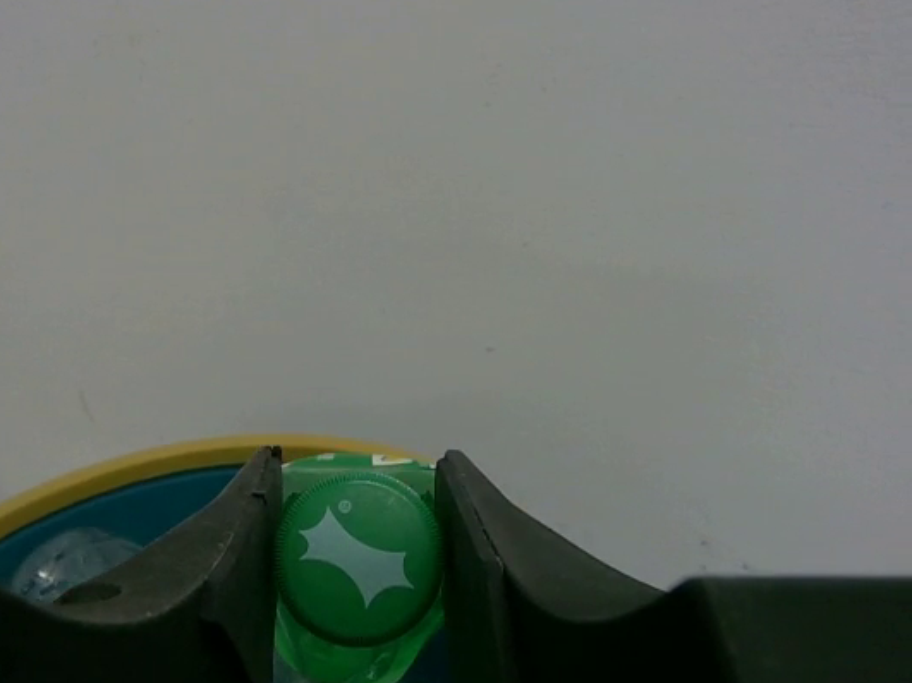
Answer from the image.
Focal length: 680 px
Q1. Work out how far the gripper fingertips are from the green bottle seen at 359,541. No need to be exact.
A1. Around 29 mm.

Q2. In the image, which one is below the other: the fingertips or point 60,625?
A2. Point 60,625.

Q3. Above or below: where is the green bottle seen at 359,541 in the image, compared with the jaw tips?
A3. Below.

